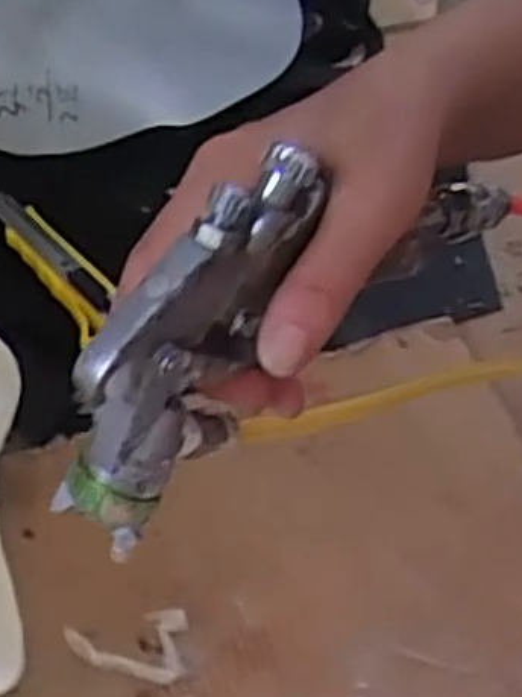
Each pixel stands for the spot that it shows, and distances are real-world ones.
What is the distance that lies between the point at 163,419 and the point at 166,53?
0.53m

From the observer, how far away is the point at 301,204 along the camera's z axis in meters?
0.32

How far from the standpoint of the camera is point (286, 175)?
0.994 feet

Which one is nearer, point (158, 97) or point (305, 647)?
point (305, 647)

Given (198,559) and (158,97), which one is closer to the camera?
(198,559)

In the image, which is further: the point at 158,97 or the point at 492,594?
the point at 158,97

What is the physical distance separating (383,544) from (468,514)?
5.6 centimetres

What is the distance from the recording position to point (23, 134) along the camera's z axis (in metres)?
0.73

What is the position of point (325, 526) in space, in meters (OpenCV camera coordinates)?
(0.038, 0.105, 0.627)

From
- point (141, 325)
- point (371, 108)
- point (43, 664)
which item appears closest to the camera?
point (141, 325)

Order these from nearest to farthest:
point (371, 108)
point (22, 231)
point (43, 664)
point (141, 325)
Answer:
point (141, 325), point (371, 108), point (43, 664), point (22, 231)

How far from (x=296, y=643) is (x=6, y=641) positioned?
163mm

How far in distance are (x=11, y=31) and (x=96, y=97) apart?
87 mm

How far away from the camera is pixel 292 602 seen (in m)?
0.61

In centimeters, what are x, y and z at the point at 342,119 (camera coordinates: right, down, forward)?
(2.6, -7.2, 32.8)

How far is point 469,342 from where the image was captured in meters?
0.70

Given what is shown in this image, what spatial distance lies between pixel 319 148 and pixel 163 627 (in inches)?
14.35

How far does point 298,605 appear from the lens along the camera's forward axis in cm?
60.9

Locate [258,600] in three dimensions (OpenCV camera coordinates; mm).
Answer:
(-2, 146, 609)

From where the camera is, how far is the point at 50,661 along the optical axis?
588 mm

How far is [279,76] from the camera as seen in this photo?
2.638 feet

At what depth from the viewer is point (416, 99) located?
335mm

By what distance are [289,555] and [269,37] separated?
0.41m
